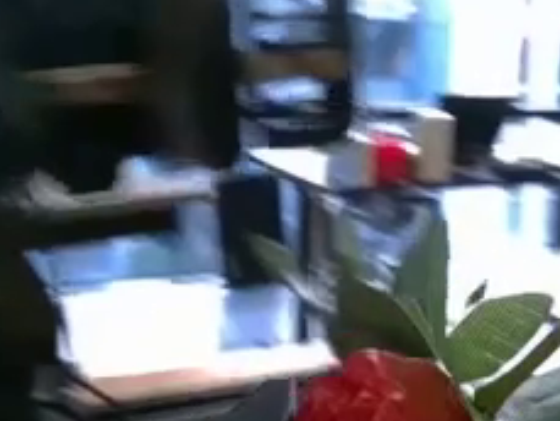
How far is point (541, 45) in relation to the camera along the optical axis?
4384 millimetres

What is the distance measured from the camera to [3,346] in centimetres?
66.2

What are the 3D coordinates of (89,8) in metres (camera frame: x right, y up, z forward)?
(-0.057, 0.061, 0.251)

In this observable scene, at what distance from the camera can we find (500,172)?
8.775 ft

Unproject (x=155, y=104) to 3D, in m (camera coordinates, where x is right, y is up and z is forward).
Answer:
(-0.038, 0.032, 0.251)

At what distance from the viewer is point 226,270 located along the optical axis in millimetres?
3792

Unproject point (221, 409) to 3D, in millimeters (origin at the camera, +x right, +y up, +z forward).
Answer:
(-55, -195, 765)

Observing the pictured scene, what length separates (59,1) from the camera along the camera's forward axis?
0.25m

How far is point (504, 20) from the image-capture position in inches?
168.58

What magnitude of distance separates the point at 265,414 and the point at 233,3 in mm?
174

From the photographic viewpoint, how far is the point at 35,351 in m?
0.68

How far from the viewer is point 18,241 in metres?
0.67

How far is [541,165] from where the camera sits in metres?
2.78
